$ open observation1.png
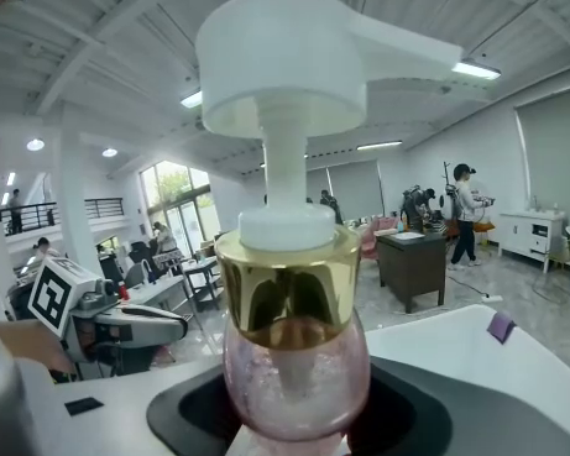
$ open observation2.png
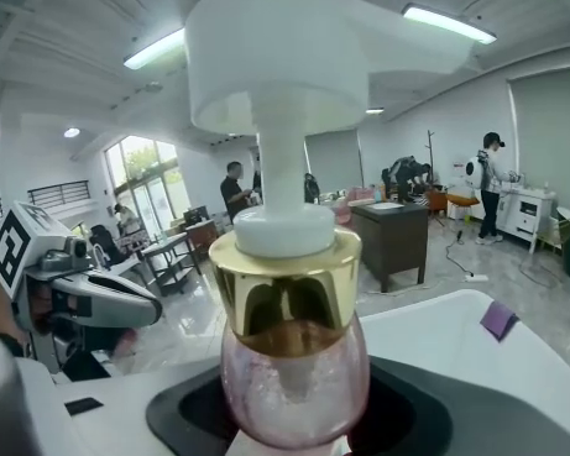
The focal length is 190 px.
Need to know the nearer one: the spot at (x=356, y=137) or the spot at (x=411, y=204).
the spot at (x=411, y=204)

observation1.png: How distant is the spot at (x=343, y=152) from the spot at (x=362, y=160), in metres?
about 0.70 m

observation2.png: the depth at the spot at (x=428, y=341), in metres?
about 0.55 m

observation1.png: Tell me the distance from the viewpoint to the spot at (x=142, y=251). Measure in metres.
about 3.01 m

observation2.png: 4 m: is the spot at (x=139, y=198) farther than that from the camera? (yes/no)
yes

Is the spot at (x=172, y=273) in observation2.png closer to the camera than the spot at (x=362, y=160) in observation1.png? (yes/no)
yes

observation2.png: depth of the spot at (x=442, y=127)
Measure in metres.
about 3.29 m

